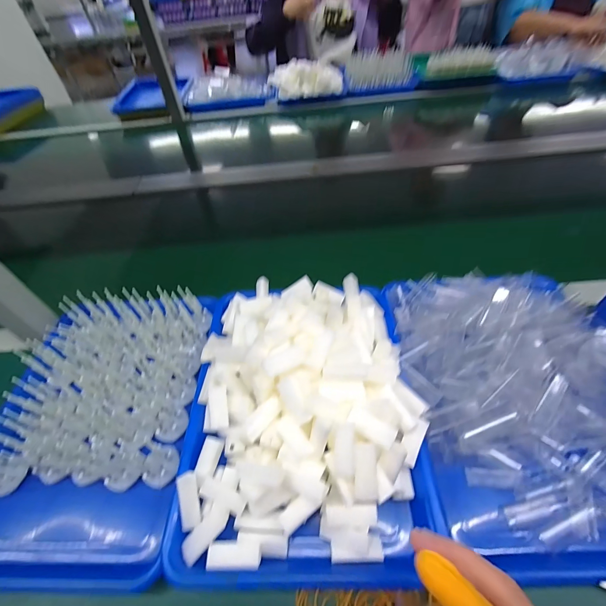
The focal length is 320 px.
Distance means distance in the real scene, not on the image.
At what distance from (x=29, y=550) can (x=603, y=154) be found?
2218mm

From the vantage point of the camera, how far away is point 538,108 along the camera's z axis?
1615 millimetres

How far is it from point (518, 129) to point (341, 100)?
1.248m

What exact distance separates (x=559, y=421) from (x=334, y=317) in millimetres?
254

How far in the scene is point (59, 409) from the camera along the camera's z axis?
1.286 ft

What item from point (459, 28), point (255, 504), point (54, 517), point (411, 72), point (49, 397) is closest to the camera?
point (255, 504)

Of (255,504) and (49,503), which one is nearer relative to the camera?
(255,504)

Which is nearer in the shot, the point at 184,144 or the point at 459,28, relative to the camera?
the point at 184,144

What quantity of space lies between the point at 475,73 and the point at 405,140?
0.596 meters

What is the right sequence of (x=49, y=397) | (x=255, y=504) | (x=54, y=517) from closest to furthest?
1. (x=255, y=504)
2. (x=54, y=517)
3. (x=49, y=397)

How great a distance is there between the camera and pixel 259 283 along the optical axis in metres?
0.464

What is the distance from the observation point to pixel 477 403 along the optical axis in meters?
0.318

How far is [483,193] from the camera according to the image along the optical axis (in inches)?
72.72

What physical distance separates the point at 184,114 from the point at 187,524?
1243 mm

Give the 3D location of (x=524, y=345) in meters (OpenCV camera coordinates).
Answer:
(0.253, 0.048, 0.363)

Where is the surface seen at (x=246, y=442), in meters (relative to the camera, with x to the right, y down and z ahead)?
(-0.055, 0.135, 0.309)

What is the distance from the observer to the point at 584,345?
35.0cm

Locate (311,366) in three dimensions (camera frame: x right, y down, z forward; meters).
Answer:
(0.009, 0.067, 0.336)

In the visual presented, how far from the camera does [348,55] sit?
4.892ft

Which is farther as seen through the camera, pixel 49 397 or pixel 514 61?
pixel 514 61

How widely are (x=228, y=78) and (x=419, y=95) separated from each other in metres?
0.706

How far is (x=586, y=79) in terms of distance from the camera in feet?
3.762

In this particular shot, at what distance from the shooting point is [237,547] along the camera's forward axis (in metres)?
0.285
